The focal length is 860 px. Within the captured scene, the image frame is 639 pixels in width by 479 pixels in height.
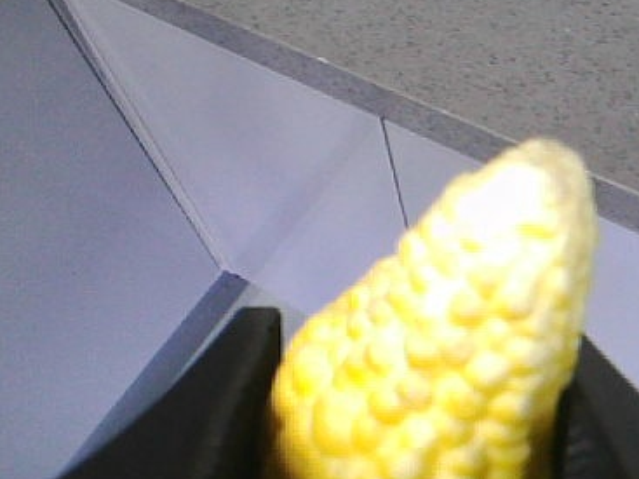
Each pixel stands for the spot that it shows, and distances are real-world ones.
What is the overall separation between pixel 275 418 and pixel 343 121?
0.602m

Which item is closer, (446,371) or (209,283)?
(446,371)

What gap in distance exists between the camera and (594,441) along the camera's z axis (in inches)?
3.34

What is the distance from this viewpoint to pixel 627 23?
588 mm

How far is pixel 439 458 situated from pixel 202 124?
0.847 meters

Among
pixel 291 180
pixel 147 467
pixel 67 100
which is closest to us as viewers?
pixel 147 467

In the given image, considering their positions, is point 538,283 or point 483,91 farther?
point 483,91

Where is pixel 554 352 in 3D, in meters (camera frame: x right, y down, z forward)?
(0.027, 0.013, 0.098)

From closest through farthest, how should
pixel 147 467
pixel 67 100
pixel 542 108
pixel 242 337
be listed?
pixel 147 467 < pixel 242 337 < pixel 542 108 < pixel 67 100

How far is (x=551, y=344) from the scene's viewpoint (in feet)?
0.319

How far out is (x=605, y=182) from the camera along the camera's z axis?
1.740 ft

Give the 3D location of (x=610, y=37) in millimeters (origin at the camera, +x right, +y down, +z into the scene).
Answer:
(204, -142, 585)

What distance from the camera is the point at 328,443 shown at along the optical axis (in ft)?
0.329

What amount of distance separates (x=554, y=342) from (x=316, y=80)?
22.91 inches

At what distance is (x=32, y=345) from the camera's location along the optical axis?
1.136 metres

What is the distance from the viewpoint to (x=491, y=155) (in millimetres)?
578

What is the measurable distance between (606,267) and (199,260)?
0.823 metres

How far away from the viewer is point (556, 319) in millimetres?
97

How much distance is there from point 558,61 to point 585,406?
1.752ft

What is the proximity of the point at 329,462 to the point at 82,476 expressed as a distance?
3.0 cm

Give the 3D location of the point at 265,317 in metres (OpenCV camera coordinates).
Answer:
(-0.007, 0.010, 0.115)

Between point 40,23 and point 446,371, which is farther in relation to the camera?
point 40,23

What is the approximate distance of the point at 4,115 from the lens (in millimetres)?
925
